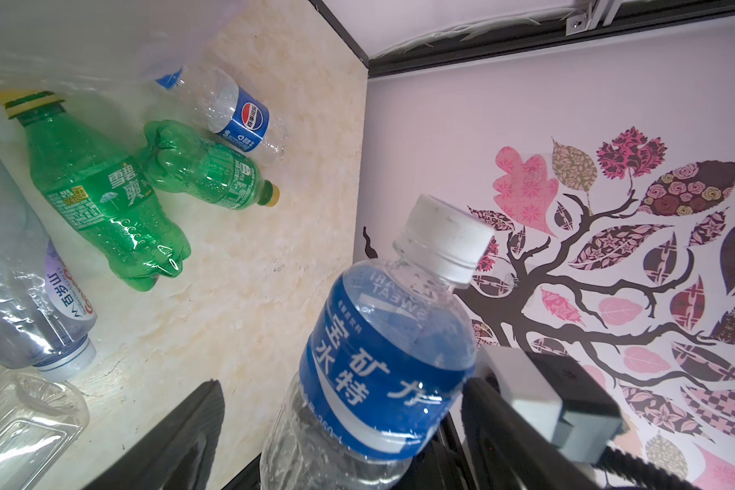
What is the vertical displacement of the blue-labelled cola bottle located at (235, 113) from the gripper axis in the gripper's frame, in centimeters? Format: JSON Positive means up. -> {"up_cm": 6.6}
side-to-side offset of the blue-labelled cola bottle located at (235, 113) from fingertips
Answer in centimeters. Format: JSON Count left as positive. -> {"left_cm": 10.7}
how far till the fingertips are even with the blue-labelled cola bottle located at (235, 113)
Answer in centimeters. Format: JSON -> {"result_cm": 25.7}
